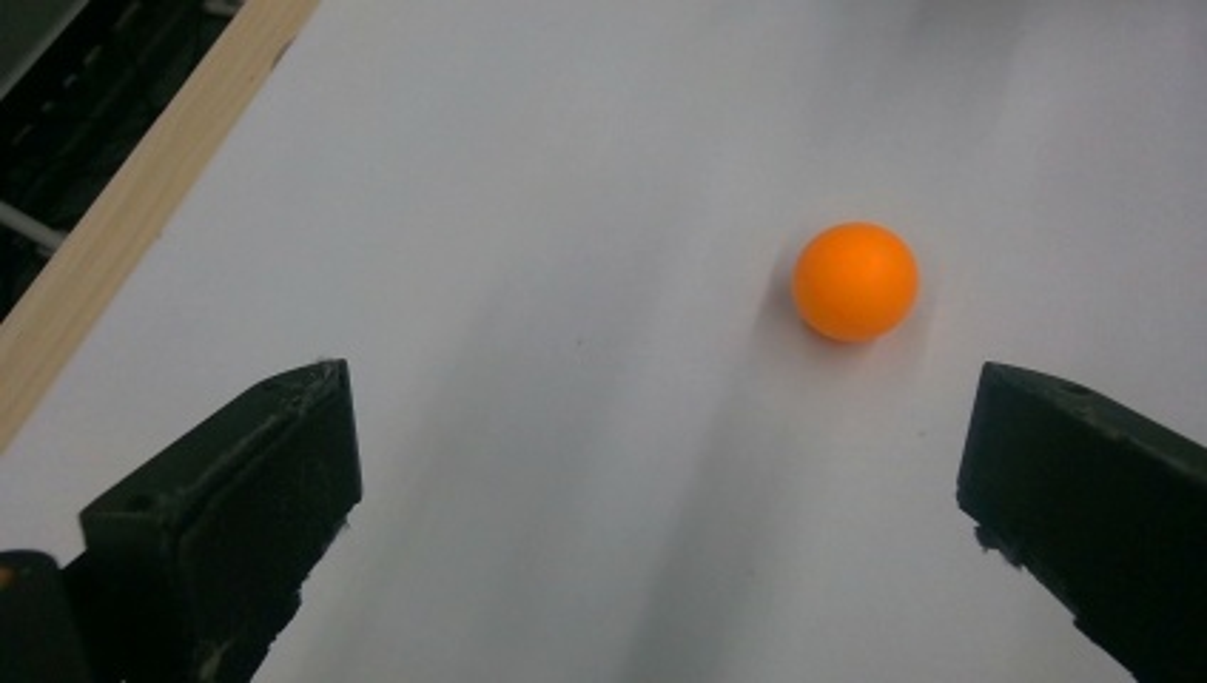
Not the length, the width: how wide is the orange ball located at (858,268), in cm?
Roughly 3.8 centimetres.

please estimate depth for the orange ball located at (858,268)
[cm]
19.5 centimetres, roughly.

